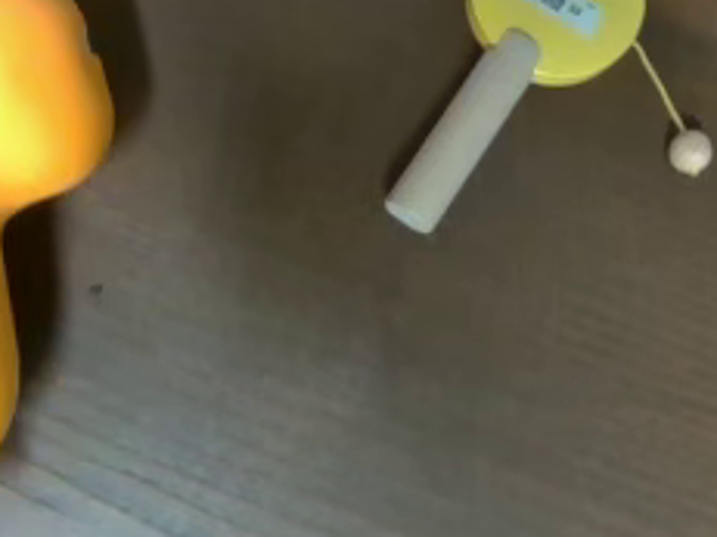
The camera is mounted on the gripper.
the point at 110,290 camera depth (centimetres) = 27
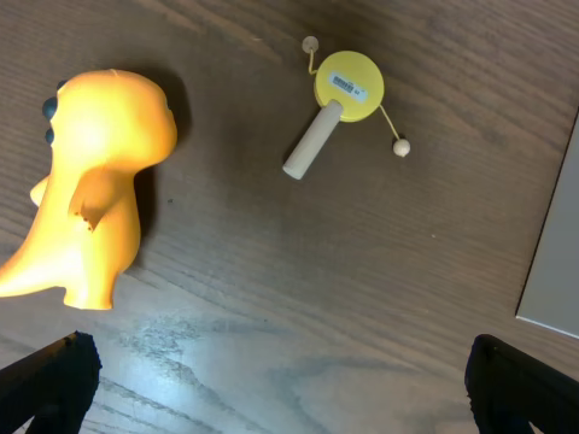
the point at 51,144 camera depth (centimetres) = 21
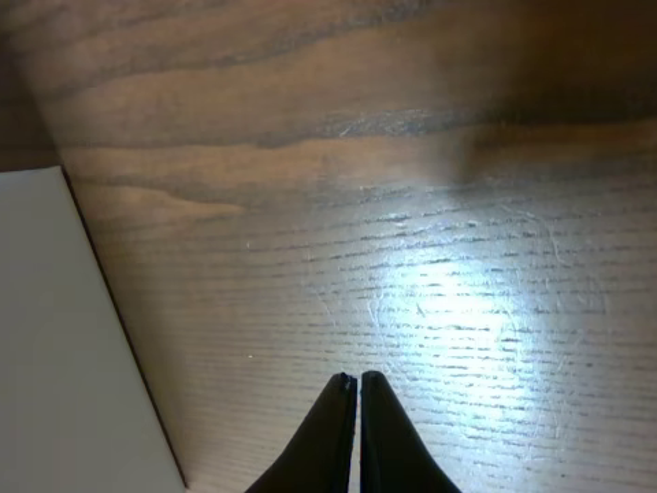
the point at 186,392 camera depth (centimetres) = 22
